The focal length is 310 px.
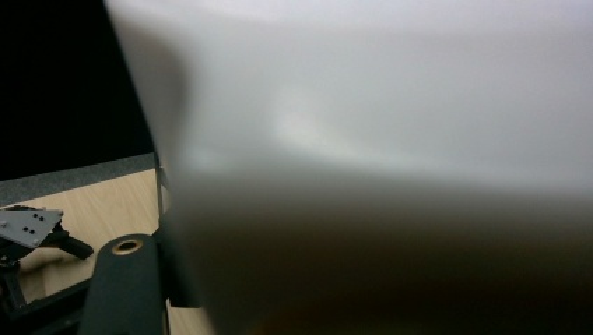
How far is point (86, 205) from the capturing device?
1.685 feet

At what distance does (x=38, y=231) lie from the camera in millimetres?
333

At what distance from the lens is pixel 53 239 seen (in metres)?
0.396

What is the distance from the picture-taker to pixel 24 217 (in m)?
0.329

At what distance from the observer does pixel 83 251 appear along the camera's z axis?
42.0 cm

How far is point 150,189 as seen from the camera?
576 mm

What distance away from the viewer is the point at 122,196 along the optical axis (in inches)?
21.51

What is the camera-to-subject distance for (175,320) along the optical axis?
1.286 feet

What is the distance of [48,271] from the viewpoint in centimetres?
40.7

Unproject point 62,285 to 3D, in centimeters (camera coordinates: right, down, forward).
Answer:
(-30.6, 15.5, 39.5)
